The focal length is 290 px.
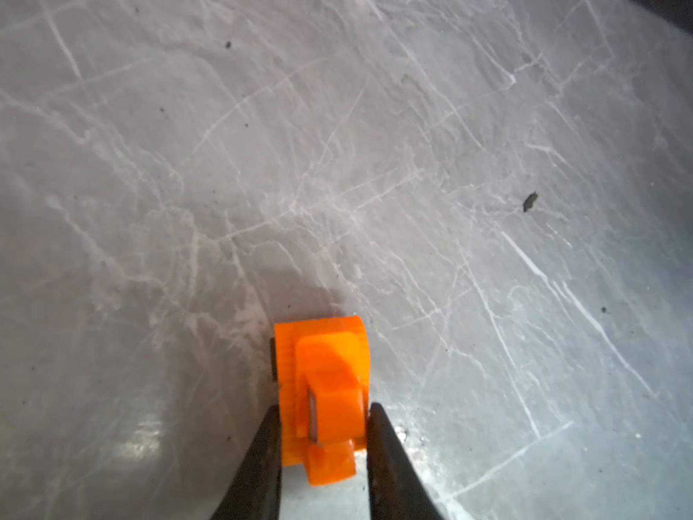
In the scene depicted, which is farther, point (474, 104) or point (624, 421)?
point (624, 421)

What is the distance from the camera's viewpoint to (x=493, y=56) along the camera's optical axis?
135 millimetres

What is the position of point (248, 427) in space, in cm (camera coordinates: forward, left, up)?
(9.8, 3.4, -5.3)

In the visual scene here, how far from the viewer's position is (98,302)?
0.084 meters

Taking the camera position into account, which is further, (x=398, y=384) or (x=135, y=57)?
(x=398, y=384)

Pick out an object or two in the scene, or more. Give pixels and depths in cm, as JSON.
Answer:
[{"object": "floor", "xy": [325, 180], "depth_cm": 10.8}, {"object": "toy car", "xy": [322, 395], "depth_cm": 7.3}]

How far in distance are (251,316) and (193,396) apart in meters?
0.030

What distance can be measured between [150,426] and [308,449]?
5.1 cm

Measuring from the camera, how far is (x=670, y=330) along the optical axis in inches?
6.71

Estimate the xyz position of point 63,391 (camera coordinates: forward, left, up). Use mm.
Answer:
(81, 84, -37)

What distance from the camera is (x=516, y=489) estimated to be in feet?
0.443

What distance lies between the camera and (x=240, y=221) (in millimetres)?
98

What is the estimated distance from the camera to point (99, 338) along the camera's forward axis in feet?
0.275

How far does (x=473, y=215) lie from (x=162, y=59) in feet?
0.422

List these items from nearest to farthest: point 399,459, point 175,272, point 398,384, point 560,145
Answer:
1. point 399,459
2. point 175,272
3. point 398,384
4. point 560,145

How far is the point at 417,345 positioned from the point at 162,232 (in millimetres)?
100

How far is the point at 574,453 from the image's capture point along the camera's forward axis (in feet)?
0.480

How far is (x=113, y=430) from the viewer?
8.5 cm
